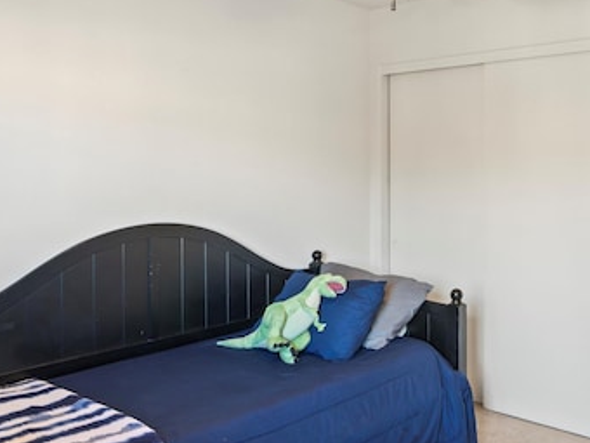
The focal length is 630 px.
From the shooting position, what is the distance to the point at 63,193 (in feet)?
9.11

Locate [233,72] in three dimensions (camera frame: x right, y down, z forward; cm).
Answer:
(-31, -77, 332)

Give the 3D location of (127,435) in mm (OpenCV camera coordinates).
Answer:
(-471, 615, 1952)

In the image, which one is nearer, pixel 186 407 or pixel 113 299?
pixel 186 407

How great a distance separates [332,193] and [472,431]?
1617 mm

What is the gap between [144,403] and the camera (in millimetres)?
2284

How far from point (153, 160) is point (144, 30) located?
23.3 inches

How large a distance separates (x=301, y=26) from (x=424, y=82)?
0.84 m

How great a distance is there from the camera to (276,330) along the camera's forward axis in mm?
2804

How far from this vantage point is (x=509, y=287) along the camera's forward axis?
342 centimetres

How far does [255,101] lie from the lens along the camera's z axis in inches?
135

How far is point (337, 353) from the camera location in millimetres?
2758

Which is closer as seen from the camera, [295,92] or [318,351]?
[318,351]

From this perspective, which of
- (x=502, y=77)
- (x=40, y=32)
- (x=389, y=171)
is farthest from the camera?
(x=389, y=171)

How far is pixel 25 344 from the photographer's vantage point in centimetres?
263

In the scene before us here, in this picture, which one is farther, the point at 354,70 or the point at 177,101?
the point at 354,70

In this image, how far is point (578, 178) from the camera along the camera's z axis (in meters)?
3.09

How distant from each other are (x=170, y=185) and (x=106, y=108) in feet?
1.48

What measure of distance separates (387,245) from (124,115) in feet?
6.11

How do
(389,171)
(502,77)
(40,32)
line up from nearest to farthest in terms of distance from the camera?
(40,32) → (502,77) → (389,171)

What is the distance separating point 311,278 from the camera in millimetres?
3241

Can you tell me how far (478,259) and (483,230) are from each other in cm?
18

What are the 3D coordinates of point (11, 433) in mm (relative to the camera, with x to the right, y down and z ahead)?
(-795, 602, 1984)
